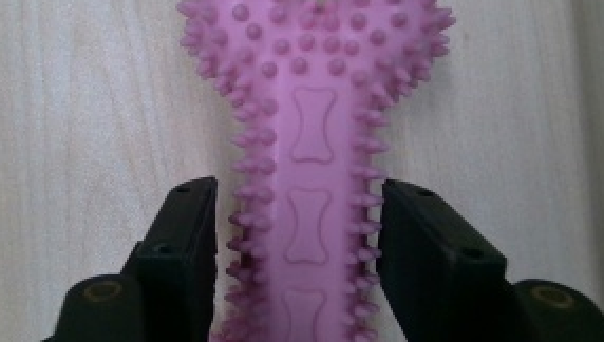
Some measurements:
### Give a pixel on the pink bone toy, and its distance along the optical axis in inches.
(315, 188), 3.1 inches

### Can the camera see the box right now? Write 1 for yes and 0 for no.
0

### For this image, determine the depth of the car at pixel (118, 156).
not in this picture

